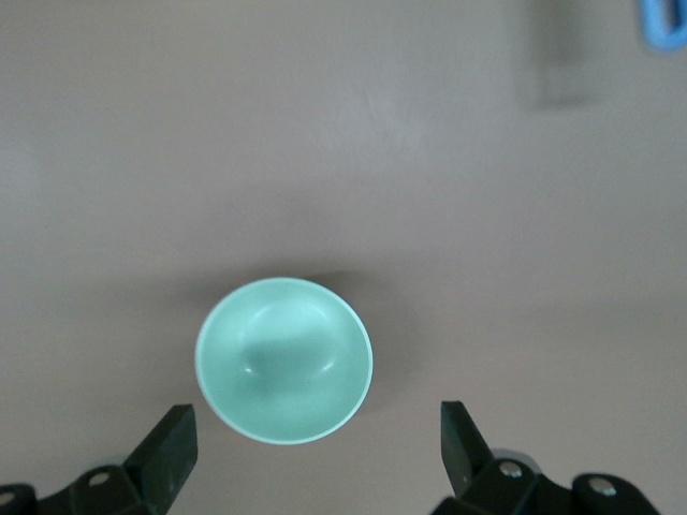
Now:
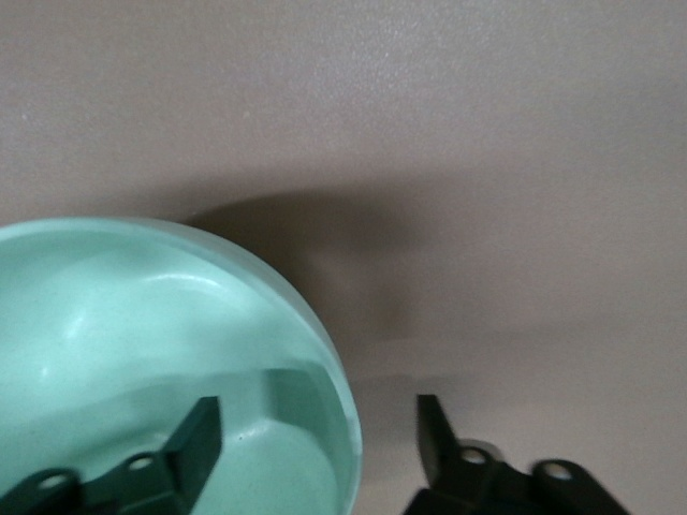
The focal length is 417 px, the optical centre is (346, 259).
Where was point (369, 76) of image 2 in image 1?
[383, 228]
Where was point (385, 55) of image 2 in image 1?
[389, 221]
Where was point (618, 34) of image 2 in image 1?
[474, 220]
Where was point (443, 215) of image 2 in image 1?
[409, 282]
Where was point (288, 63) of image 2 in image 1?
[352, 221]
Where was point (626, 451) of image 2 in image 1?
[490, 396]
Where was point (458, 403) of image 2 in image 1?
[414, 368]
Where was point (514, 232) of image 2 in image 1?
[438, 290]
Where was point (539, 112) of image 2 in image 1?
[446, 245]
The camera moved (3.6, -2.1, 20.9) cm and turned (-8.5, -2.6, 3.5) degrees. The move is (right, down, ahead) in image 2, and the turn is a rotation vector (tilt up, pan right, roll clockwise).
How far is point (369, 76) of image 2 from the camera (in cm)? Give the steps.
In image 1: (383, 228)
Lens distortion: small
With the camera's turn undone = (383, 228) rotated by (8.5, 2.6, -3.5) degrees = (399, 161)
Parallax in y = 161 - 76 = 85 px
Pixels from centre = 161 - 259 = -98 px
Depth = (focal length * move down - pixels from centre * move ahead) / parallax = (417 * (-2.1) - (-98) * 20.9) / 85 = (-875.7 - (-2048.2)) / 85 = 1172.5 / 85 = 13.8 cm
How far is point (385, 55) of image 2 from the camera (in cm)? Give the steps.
In image 1: (389, 221)
Lens distortion: small
With the camera's turn undone = (389, 221) rotated by (8.5, 2.6, -3.5) degrees = (405, 154)
Parallax in y = 154 - 55 = 99 px
Pixels from centre = 154 - 259 = -105 px
Depth = (focal length * move down - pixels from centre * move ahead) / parallax = (417 * (-2.1) - (-105) * 20.9) / 99 = (-875.7 - (-2194.5)) / 99 = 1318.8 / 99 = 13.3 cm
